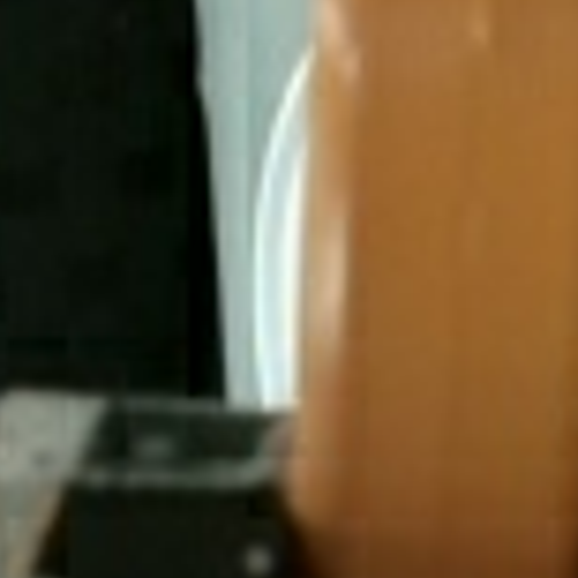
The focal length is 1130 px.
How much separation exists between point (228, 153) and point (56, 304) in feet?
0.579

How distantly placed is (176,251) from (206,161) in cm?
7.1

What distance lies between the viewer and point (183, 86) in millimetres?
700

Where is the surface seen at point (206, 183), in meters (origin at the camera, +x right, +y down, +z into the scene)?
(-0.051, -0.065, 0.720)

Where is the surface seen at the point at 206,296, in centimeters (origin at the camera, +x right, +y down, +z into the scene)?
(-5.5, 0.5, 76.4)

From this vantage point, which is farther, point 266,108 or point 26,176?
point 26,176

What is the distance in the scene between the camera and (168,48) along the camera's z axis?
68.7cm

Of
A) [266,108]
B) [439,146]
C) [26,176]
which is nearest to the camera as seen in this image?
[439,146]

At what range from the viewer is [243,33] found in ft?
1.878

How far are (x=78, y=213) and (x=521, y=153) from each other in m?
0.660

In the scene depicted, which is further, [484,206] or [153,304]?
[153,304]

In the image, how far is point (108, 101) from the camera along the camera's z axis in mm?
683

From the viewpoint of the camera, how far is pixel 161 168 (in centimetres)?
71.3

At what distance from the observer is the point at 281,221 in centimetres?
39.0

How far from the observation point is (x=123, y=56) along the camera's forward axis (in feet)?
2.220

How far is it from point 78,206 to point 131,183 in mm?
34

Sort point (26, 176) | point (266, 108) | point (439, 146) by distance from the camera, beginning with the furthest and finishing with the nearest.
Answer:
point (26, 176), point (266, 108), point (439, 146)

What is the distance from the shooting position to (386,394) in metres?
0.057

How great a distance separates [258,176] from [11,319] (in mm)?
213

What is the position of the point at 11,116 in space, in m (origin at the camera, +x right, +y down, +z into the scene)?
(-0.154, -0.096, 0.661)

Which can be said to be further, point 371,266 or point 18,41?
point 18,41

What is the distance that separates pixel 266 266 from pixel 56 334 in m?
0.351

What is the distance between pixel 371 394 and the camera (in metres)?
0.057
